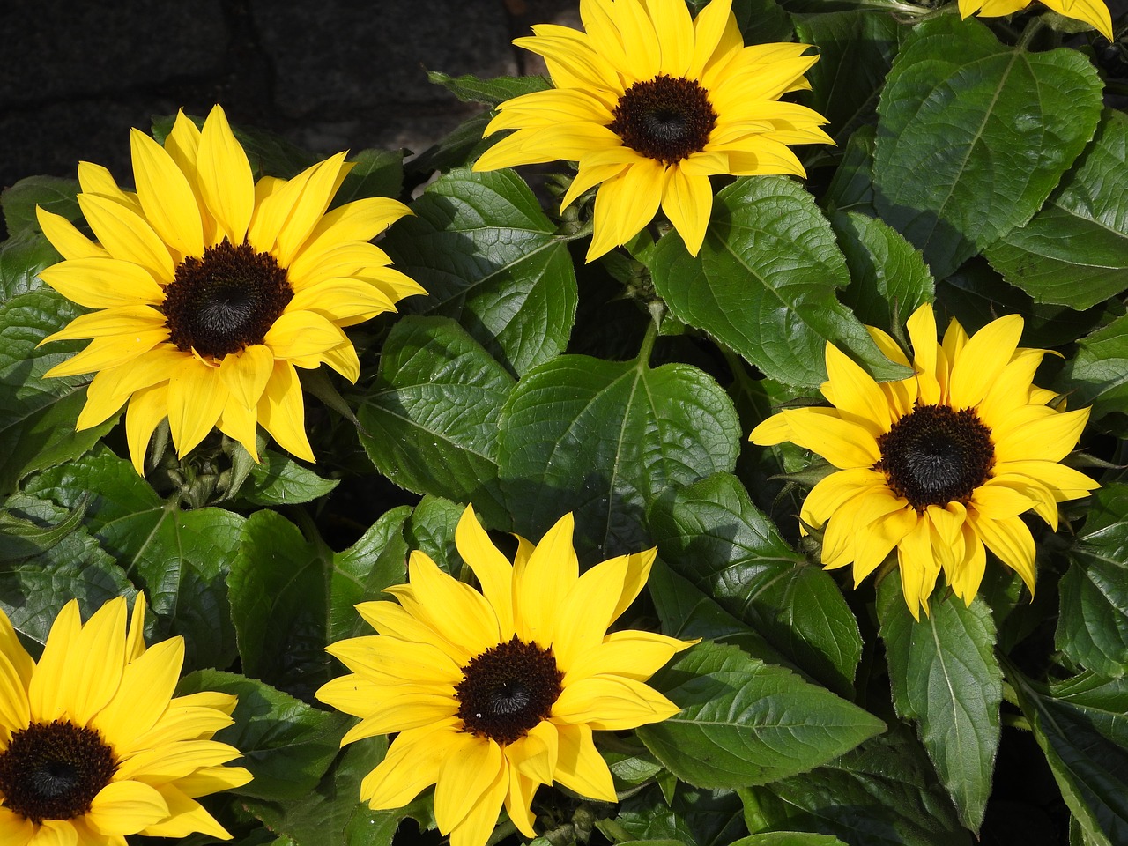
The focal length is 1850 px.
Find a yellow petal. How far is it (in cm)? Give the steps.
Location: (225, 176)
Edges: (212, 107), (238, 242)
Span in pixels = sqrt((238 - 212)**2 + (242 - 107)**2) = 137 px
Real span ~ 4.6 cm
Depth = focal length * real span / span in pixels = 1850 * 4.6 / 137 = 62.1 cm
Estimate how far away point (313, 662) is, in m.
0.639
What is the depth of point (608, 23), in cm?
63.8
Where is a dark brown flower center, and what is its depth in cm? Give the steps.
Location: (225, 299)
Edges: (168, 330), (285, 268)
Span in pixels = sqrt((285 - 168)**2 + (330 - 268)**2) = 132 px
Real span ~ 4.3 cm
Depth = focal length * real span / span in pixels = 1850 * 4.3 / 132 = 60.3 cm
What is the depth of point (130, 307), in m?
0.602
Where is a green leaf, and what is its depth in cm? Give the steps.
Location: (974, 132)
Edges: (906, 236), (1032, 53)
Span in pixels = sqrt((1032 - 906)**2 + (236 - 53)**2) = 222 px
Real span ~ 8.1 cm
Depth = focal length * real span / span in pixels = 1850 * 8.1 / 222 = 67.5 cm
